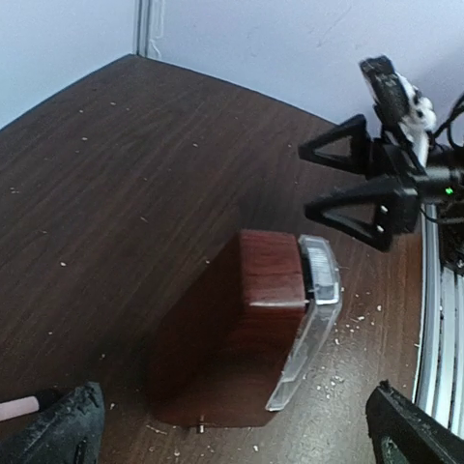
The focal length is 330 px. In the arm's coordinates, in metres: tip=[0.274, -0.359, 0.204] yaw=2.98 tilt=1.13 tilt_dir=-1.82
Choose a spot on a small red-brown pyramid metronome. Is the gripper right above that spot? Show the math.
Small red-brown pyramid metronome: at (236, 345)
Going straight down, the gripper lands at: (197, 444)
Error right in the picture ≈ 0.005 m
Error up in the picture ≈ 0.032 m
Picture right, in the arm's axes = (cos(yaw), sin(yaw)) = (cos(2.98), sin(2.98)) = (-0.987, 0.161)
Picture up, in the arm's axes = (-sin(yaw), cos(yaw)) = (-0.161, -0.987)
Move = error right · picture right + error up · picture up = 0.005 · (-0.987, 0.161) + 0.032 · (-0.161, -0.987) = (-0.010, -0.031) m
Goal = tip + move = (0.274, -0.359) + (-0.010, -0.031) = (0.264, -0.390) m
Length of the move = √((-0.010)² + (-0.031)²) = 0.033 m
Lined up (within 0.02 m)? 0.033 ≥ 0.02, so no
